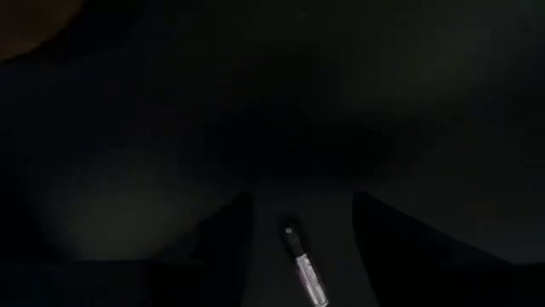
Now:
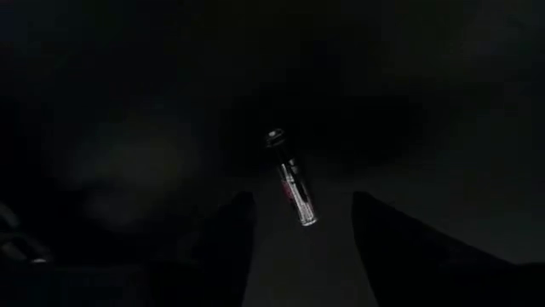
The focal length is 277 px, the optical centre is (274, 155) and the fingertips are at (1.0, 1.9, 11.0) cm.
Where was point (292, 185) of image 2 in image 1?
[305, 270]
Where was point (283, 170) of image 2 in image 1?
[297, 264]
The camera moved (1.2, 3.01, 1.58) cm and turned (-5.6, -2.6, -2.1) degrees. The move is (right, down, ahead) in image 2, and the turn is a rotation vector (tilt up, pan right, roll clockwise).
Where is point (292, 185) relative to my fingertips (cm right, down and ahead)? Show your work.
Match in image 1: (305, 270)
Lens distortion: small
Without the rotation = (305, 270) rotated by (5.6, 2.6, 2.1) degrees = (313, 241)
Disparity in y = 241 - 185 = 56 px
Pixels from centre = 241 - 155 = 86 px
Depth = (focal length · move down - pixels from centre · move ahead) / disparity = (277 · 3.01 - 86 · 1.58) / 56 = (833.77 - 135.88) / 56 = 697.89 / 56 = 12.5 cm
Right of the camera = (x - centre x) · depth / focal length = (292 - 274) · 12.5 / 277 = 0.8 cm
Down from the camera = (y - centre y) · depth / focal length = (185 - 155) · 12.5 / 277 = 1.4 cm
From the fingertips = (right, down, depth) - fingertips = (0.8, 1.4, 12.5) - (1.0, 1.9, 11.0) = (-0.2, -0.5, 1.5) cm
If I closed now, would that point be between the fingertips? no
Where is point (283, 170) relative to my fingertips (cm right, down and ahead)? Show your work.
Match in image 1: (297, 264)
Lens distortion: small
Without the rotation = (297, 264) rotated by (5.6, 2.6, 2.1) degrees = (305, 235)
Disparity in y = 235 - 170 = 65 px
Pixels from centre = 235 - 155 = 80 px
Depth = (focal length · move down - pixels from centre · move ahead) / disparity = (277 · 3.01 - 80 · 1.58) / 65 = (833.77 - 126.4) / 65 = 707.37 / 65 = 10.9 cm
Right of the camera = (x - centre x) · depth / focal length = (283 - 274) · 10.9 / 277 = 0.4 cm
Down from the camera = (y - centre y) · depth / focal length = (170 - 155) · 10.9 / 277 = 0.6 cm
From the fingertips = (right, down, depth) - fingertips = (0.4, 0.6, 10.9) - (1.0, 1.9, 11.0) = (-0.6, -1.3, -0.1) cm
If I closed now, would that point be between the fingertips? maybe
